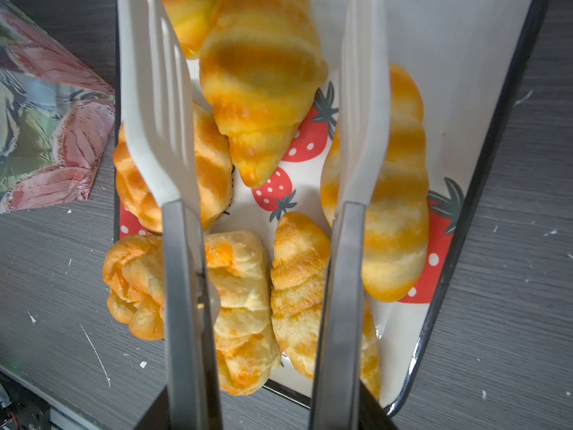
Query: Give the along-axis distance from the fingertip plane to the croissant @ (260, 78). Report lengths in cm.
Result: 9.7 centimetres
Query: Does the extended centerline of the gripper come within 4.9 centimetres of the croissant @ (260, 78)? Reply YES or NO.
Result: NO
